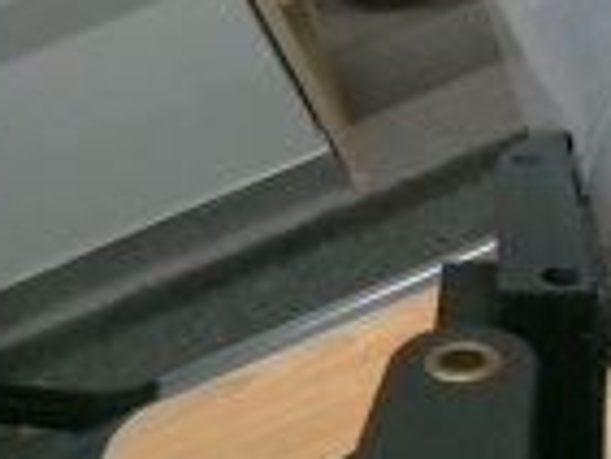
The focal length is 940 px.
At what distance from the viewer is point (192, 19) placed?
133.4 centimetres

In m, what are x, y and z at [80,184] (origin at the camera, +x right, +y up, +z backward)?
(-0.320, 0.071, -1.481)

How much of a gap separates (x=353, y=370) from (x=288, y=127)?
40.51 inches

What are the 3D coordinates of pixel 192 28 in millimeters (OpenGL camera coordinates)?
(-150, 281, -1343)

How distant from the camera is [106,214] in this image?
4.983 feet

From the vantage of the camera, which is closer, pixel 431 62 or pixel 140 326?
pixel 140 326

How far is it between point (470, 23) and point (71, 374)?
89.2 centimetres

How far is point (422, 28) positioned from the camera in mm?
1762

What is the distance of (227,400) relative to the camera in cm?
47.2

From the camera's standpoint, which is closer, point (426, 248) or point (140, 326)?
point (426, 248)

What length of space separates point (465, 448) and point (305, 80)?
1.375 m

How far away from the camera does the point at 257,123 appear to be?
1.447 meters

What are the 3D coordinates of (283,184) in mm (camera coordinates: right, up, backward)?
(-28, 73, -1517)

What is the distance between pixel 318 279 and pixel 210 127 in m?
0.276

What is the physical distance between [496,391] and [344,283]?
1326 mm

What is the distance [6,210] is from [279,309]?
428 mm

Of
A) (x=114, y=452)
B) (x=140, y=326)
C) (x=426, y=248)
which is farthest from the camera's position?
(x=140, y=326)

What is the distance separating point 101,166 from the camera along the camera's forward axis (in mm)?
1466

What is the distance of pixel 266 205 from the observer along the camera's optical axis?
5.018 ft

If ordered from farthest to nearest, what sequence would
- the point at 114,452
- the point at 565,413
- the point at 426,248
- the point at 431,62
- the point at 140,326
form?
the point at 431,62 > the point at 140,326 > the point at 426,248 > the point at 114,452 > the point at 565,413

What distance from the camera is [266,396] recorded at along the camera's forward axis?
0.465 metres

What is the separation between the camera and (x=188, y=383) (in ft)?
4.521
